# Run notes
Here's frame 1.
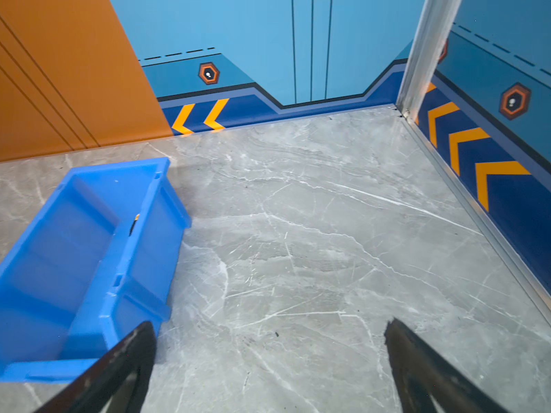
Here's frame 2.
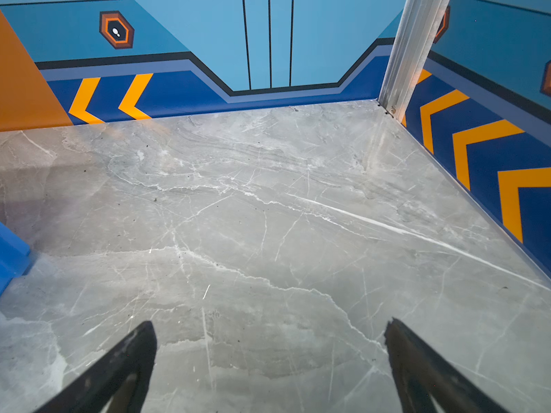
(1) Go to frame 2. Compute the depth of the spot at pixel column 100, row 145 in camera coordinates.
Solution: 330 mm
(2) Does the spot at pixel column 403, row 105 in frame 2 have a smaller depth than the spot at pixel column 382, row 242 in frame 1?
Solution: Nope
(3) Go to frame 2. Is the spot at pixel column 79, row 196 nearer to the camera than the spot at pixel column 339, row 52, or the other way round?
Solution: The spot at pixel column 79, row 196
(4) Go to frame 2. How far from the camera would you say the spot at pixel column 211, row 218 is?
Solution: 241 mm
